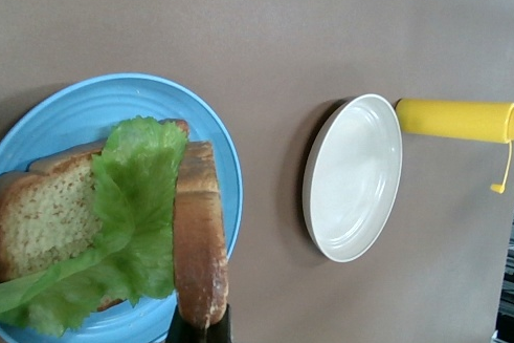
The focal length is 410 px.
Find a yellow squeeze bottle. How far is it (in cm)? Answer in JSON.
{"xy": [454, 120], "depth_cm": 51.8}
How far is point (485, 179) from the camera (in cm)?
94.5
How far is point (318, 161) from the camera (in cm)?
41.9
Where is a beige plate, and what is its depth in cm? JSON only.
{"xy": [352, 178], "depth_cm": 51.3}
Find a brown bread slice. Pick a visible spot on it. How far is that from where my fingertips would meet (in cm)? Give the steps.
Where the fingertips would meet: pixel (202, 327), depth ≈ 16.4 cm
Brown bread slice: pixel (37, 221), depth ≈ 23.7 cm
Forward = object depth - fingertip depth = 23.7 - 16.4 = 7.3 cm
Right of the fingertips ≈ -10.1 cm
Down from the fingertips ≈ -3.4 cm
Distance = √(forward² + right² + down²) = √(7.3² + (-10.1)² + (-3.4)²) = 12.9 cm
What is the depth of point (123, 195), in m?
0.253
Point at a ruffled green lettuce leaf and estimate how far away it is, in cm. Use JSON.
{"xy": [135, 201], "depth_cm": 25.2}
